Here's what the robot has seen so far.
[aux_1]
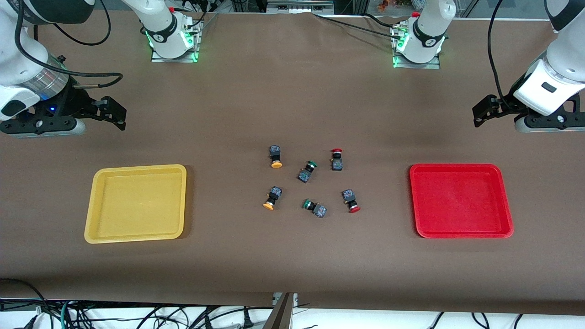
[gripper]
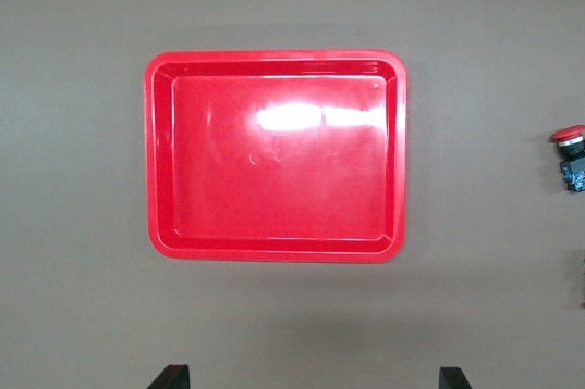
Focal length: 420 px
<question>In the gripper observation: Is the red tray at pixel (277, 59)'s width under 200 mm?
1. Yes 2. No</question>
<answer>2</answer>
